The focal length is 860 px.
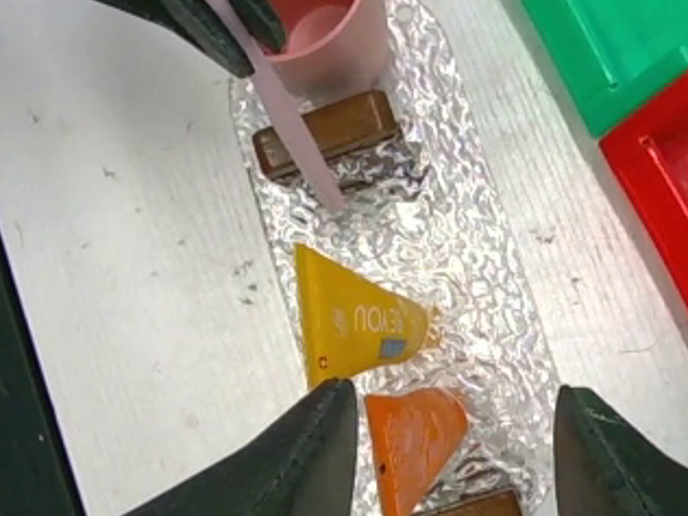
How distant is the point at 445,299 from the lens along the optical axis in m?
0.421

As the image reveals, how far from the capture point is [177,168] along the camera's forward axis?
463mm

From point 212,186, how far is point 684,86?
240mm

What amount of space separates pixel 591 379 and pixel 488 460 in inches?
3.44

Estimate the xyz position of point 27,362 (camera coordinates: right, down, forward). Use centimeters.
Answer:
(-16.3, 5.5, 46.9)

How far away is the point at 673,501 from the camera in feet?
0.284

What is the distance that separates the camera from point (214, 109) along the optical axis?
0.462 metres

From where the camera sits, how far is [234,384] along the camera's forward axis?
443 mm

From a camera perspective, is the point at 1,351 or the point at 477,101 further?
the point at 1,351

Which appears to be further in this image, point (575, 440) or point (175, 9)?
point (175, 9)

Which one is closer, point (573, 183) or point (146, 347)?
point (573, 183)

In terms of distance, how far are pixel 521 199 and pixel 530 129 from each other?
36 mm

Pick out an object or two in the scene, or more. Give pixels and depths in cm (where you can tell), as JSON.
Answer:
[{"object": "toothbrush", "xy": [284, 105]}, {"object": "tray", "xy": [477, 301], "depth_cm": 41.8}, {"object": "brown handle block", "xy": [360, 123], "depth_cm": 35.7}]

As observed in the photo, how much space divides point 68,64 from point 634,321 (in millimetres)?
324

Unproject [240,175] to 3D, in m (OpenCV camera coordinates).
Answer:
(-0.052, -0.042, 0.455)

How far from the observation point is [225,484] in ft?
0.324

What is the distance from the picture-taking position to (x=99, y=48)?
0.480 metres

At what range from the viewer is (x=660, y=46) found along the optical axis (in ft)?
1.351
